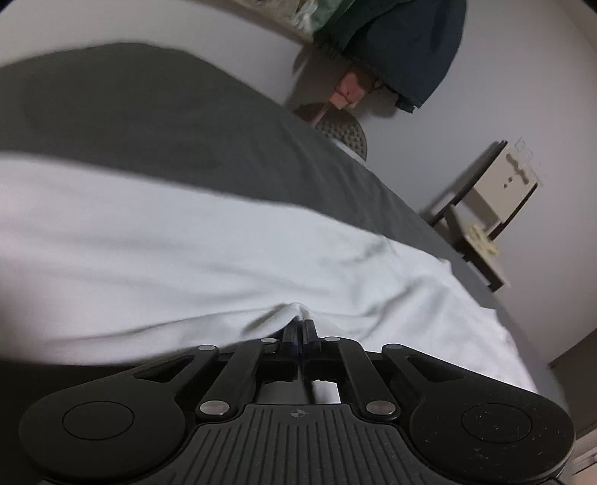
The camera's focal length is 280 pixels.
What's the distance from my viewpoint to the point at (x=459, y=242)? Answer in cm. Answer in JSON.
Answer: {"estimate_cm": 108.3}
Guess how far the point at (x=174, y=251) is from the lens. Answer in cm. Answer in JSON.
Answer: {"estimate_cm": 13.0}
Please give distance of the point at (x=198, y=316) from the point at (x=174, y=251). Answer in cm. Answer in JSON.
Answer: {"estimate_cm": 3.5}
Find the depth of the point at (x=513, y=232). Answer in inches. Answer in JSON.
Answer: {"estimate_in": 53.8}
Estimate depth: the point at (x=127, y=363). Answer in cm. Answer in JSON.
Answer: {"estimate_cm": 8.5}
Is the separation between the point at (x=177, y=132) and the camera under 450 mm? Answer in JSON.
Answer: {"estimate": true}
